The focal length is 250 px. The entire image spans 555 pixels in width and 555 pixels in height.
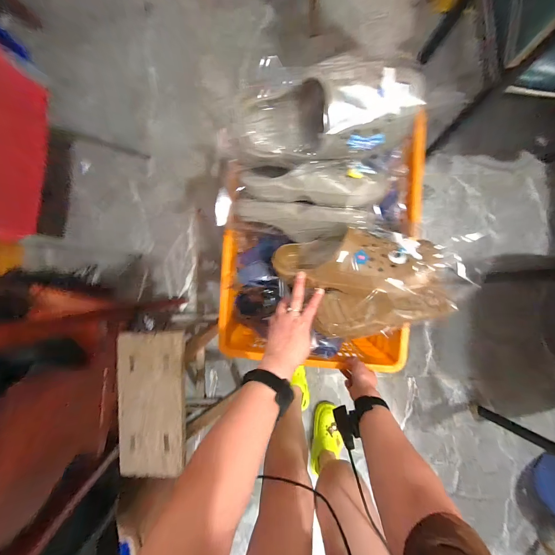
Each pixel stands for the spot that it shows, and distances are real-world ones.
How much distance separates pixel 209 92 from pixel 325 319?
1107 mm

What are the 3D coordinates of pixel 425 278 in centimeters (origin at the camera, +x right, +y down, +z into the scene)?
(24.2, 0.1, 41.5)

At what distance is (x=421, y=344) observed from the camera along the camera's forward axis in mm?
1059

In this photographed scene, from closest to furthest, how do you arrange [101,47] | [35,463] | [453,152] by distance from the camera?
[35,463] → [453,152] → [101,47]

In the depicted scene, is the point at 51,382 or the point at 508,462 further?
the point at 508,462

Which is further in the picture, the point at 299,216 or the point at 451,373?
the point at 451,373

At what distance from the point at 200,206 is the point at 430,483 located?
3.645ft

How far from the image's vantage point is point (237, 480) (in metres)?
0.27

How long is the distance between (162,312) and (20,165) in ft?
2.70

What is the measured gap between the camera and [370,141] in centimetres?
40.5

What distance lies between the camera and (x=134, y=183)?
3.715 feet

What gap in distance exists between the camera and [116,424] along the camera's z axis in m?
0.64

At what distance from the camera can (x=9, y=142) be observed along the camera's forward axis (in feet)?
3.14

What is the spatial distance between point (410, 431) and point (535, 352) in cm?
60.9

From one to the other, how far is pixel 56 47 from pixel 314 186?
141.5cm

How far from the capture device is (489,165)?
3.302 feet

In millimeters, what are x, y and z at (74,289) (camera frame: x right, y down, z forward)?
(-830, 49, 1039)

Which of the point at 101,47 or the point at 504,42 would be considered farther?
the point at 101,47

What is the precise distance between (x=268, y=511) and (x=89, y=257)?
3.799ft

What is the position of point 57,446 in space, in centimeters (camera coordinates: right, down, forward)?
(-39.4, 30.2, 45.4)

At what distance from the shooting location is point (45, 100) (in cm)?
100.7

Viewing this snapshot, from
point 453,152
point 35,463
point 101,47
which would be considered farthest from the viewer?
point 101,47

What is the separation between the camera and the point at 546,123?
0.93 meters
